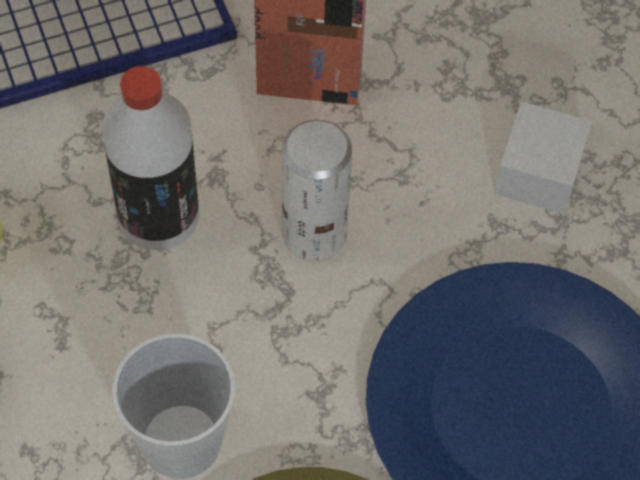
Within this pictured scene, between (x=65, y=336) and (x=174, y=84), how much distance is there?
254 millimetres

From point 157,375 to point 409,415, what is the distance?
196 millimetres

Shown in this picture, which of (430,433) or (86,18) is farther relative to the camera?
(86,18)

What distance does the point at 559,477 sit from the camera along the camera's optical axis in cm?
124.3

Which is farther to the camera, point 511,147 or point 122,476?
point 511,147

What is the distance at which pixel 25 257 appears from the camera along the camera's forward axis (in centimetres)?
133.3

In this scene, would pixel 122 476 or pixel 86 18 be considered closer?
pixel 122 476

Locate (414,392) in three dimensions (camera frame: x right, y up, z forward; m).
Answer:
(0.073, -0.118, 1.271)

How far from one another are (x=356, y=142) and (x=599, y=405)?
0.306 m

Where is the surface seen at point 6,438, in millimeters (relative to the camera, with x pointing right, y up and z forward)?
(-239, -152, 1255)

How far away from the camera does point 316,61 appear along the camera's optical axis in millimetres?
1363

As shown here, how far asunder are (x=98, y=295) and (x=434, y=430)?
0.290 m

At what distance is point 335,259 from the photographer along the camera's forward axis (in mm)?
1337

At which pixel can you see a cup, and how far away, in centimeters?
(175, 402), 126.2 centimeters

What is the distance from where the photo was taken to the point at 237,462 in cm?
124.9

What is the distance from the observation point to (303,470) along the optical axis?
122.9 centimetres

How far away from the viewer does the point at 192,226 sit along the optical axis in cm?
133.9

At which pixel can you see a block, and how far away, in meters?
(542, 157), 1.337 meters

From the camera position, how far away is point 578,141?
134.5 centimetres
